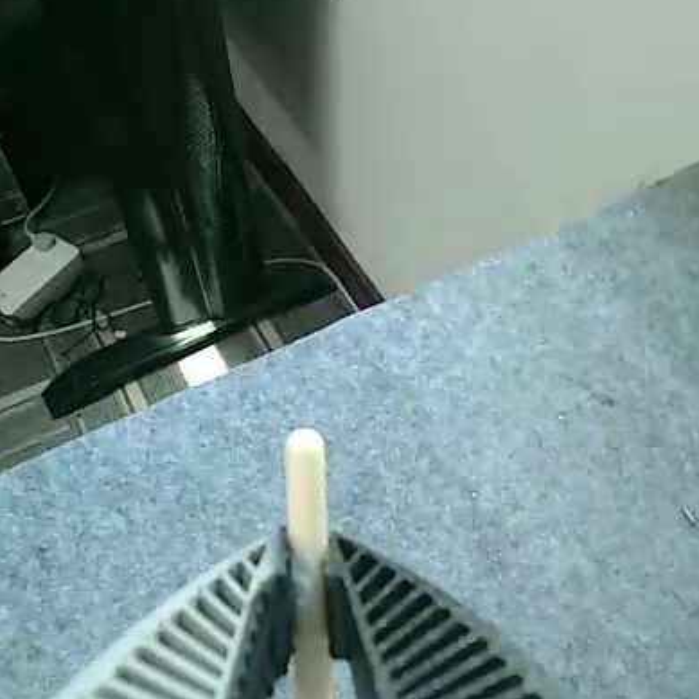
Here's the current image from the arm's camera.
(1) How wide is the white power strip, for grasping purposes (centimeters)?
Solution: 9.7 centimeters
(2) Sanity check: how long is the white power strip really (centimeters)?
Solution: 16.9 centimeters
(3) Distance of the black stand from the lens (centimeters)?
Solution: 106.8 centimeters
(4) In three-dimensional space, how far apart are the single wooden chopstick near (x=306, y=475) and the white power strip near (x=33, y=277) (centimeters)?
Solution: 140.6 centimeters
